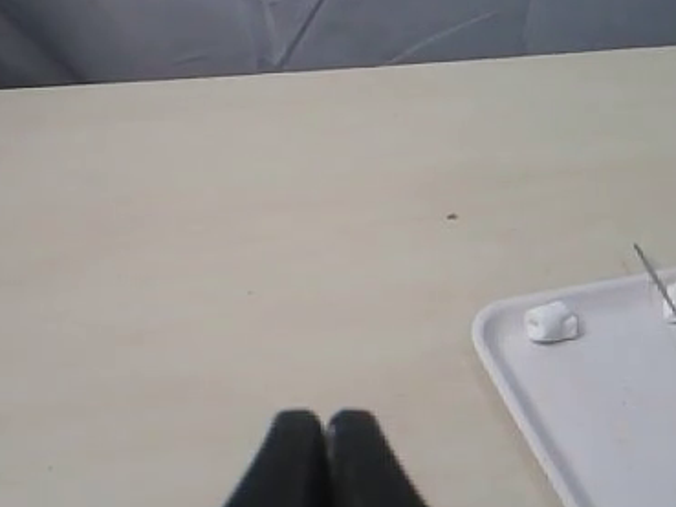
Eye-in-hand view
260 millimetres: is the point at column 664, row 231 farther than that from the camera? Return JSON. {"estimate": true}
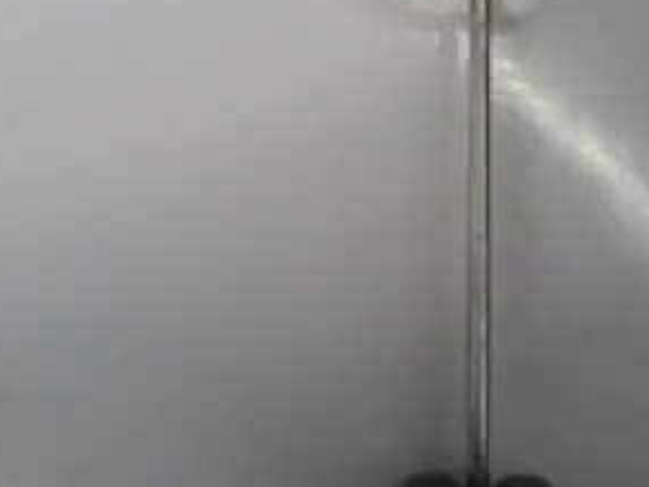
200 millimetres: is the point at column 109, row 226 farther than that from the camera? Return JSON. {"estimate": false}
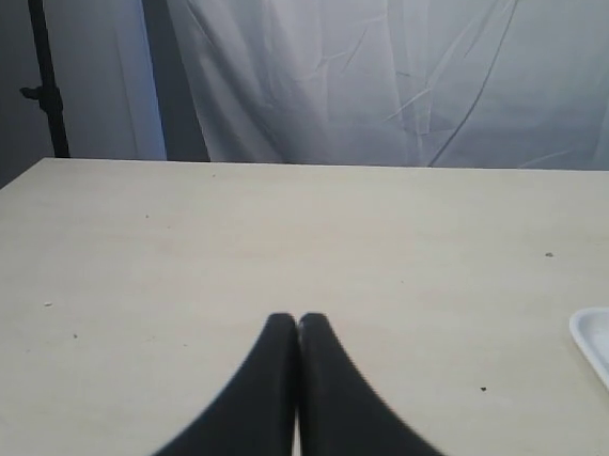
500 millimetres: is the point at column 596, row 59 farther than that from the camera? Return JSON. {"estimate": true}
